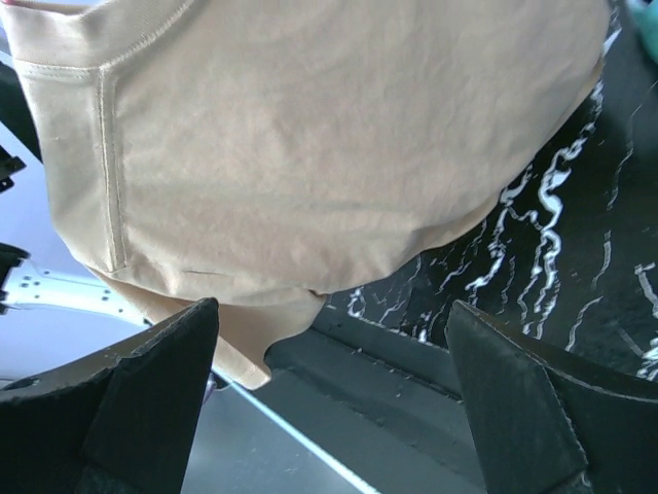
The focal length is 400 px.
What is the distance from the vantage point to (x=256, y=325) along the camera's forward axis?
400 mm

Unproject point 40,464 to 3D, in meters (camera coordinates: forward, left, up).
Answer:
(0.061, 0.045, -0.033)

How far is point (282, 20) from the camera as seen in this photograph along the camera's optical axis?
0.213m

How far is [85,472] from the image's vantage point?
0.232 ft

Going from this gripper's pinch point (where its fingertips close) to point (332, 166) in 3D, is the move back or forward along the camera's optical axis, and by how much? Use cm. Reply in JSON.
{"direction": "forward", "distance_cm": 12.7}

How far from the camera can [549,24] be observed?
0.271 m

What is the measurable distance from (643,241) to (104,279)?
0.444 meters

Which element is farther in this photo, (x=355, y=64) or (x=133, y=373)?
(x=355, y=64)

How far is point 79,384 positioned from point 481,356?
0.321 ft

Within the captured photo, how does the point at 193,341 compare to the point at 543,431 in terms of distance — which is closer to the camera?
the point at 543,431

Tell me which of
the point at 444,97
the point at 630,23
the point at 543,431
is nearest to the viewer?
the point at 543,431

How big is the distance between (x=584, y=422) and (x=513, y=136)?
30.3cm

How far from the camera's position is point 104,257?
0.277 metres

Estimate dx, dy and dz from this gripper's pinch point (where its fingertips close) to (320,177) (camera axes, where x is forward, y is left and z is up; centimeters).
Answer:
(13.0, 0.7, 7.0)

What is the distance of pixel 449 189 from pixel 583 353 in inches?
7.05

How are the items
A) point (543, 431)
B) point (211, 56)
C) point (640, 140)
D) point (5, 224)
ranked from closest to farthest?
point (543, 431)
point (211, 56)
point (640, 140)
point (5, 224)

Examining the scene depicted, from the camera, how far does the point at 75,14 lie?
0.182 m

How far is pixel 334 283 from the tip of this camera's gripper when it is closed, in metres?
0.213

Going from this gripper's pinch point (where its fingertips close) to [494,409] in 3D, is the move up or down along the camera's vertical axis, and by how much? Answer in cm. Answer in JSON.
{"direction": "down", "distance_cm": 2.2}

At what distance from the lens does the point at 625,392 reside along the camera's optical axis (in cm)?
6.4

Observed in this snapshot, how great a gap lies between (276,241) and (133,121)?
0.128m

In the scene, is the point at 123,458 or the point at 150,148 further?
the point at 150,148

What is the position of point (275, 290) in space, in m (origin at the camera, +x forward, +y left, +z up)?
(0.344, 0.049, -0.033)

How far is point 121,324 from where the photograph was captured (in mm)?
832

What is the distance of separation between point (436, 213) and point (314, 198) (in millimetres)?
108

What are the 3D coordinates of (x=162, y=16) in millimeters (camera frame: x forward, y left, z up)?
(190, 81, 112)

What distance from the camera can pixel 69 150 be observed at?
0.749 ft
